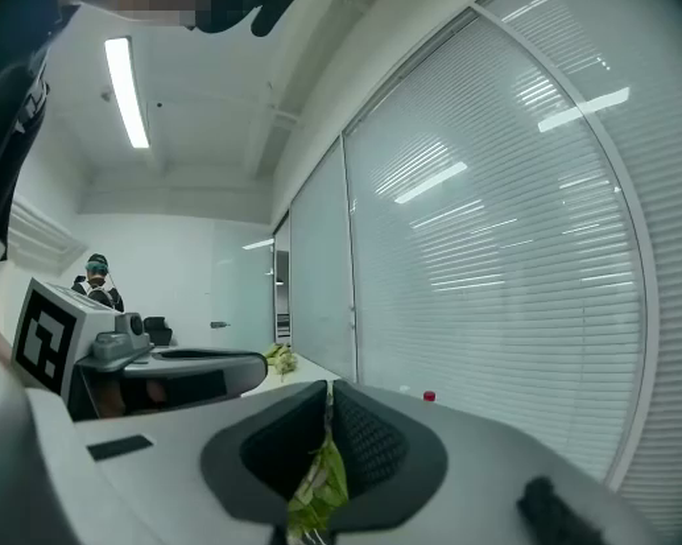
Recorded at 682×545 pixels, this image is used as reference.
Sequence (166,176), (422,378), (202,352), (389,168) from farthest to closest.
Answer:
(166,176)
(389,168)
(422,378)
(202,352)

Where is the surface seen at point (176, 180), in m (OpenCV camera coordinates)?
(-2.511, -1.475, 2.369)

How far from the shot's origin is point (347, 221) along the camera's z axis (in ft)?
3.831

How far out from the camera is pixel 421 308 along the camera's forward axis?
731 mm

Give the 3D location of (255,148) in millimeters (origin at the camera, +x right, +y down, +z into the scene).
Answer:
(-1186, -1778, 2441)

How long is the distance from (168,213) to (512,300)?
11.741 ft

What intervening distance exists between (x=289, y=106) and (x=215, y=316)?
2.853m

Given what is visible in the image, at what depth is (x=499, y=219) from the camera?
1.662 ft

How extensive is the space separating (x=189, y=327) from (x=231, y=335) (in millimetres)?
575

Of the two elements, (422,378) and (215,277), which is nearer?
(422,378)

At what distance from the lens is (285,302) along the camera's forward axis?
2.873 m

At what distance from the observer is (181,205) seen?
2.361m

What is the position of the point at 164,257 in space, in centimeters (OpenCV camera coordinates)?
(-237.3, -22.9, 212.0)

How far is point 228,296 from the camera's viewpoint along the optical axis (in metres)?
2.476

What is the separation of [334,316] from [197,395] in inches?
45.99

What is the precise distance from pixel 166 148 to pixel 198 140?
1.733 feet

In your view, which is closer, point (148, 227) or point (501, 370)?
point (501, 370)

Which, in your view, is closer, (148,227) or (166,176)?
(148,227)

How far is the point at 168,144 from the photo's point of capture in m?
1.986

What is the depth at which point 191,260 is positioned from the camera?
230.9 centimetres

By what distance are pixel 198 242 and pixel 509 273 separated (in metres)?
3.163

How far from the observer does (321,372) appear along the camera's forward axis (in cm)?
122.4

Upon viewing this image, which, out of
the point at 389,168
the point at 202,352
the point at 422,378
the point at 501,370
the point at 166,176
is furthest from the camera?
the point at 166,176
